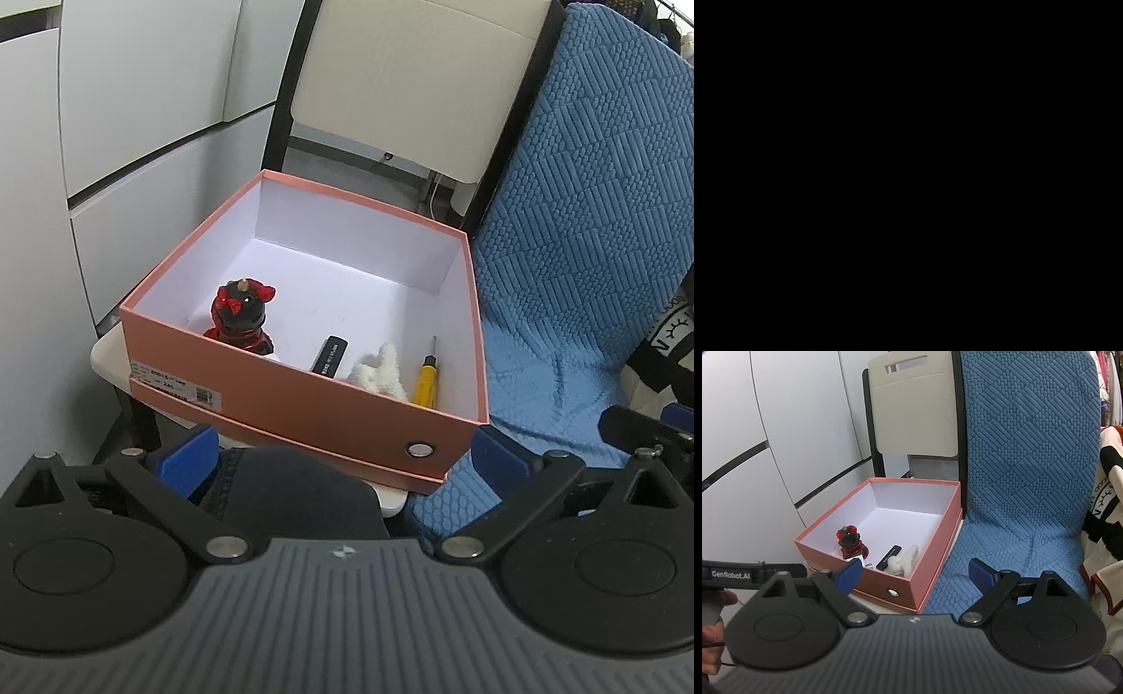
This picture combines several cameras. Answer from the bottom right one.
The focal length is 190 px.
Between the open pink box at <936, 535> and the blue textured cover at <1025, 469>, the more distant from the lens is the blue textured cover.
Looking through the camera, the white fuzzy toy at <903, 562> is about four hundred eight millimetres away.
Looking through the camera, the beige folding chair at <912, 409> is about four hundred ninety-two millimetres away.
The camera is separated from the surface at <1075, 546> by three hundred eighty-eight millimetres.
The black stick at <890, 557> appears at a camera distance of four hundred eighteen millimetres.
